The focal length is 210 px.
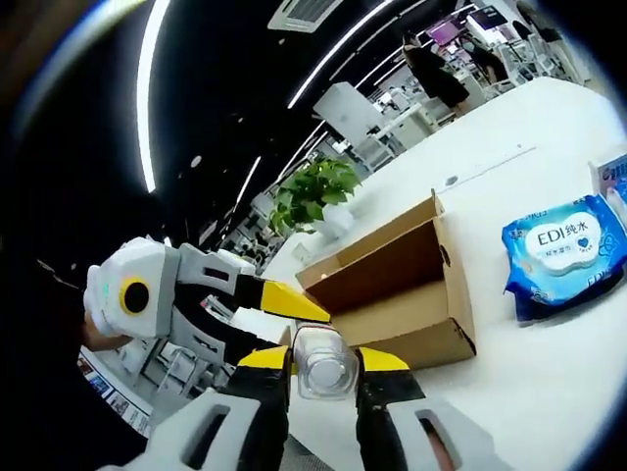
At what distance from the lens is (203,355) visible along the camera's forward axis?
0.13m

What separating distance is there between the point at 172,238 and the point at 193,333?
5161 millimetres

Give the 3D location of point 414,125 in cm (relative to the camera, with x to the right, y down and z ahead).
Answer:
(134.2, -184.8, 240.2)

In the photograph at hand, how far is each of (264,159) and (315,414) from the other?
577.3 centimetres

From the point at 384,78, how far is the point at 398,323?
22.856ft

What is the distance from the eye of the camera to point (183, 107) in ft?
5.87

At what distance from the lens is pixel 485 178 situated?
0.32 m

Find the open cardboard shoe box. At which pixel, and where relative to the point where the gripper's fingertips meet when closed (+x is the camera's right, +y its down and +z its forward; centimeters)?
(392, 286), offset (10.8, 0.4, 21.1)

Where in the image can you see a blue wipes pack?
[563,250]

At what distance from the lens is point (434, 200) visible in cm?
24.0

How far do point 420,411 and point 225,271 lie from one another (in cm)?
14.1

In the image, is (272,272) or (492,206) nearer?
(492,206)

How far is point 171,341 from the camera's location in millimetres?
132

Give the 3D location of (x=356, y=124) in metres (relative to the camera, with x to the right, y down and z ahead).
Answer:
(0.877, -3.370, 4.692)

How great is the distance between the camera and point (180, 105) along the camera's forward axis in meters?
1.72

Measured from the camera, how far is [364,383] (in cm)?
7.1

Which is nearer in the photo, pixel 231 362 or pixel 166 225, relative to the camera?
pixel 231 362

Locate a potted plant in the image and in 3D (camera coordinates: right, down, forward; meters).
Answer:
(313,191), at (-0.030, -0.204, 0.689)

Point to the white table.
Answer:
(508,373)

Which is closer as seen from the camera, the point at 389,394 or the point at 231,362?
the point at 389,394

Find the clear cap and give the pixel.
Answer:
[324,367]

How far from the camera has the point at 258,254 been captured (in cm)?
520.9
